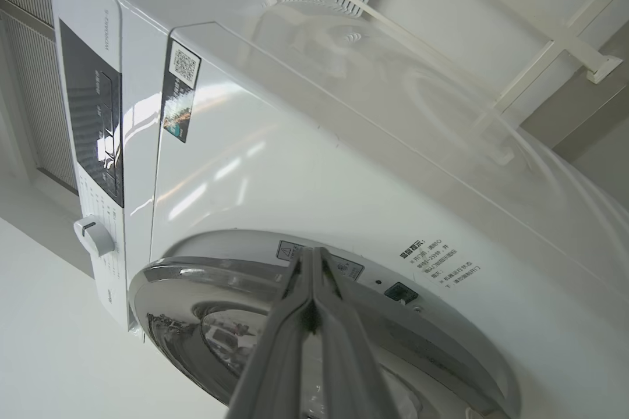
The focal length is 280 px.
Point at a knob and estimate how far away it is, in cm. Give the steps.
Pixel: (93, 236)
Opposite edges: (84, 216), (104, 255)
Size in pixels = √((104 − 84)² + (255 − 216)²) = 44 px
Physical size ≈ 5.2 cm
Distance = focal length × physical size / size in pixels = 280 × 5.2 / 44 = 33.1 cm
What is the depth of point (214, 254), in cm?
22.6
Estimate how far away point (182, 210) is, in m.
0.25
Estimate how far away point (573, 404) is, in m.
0.20
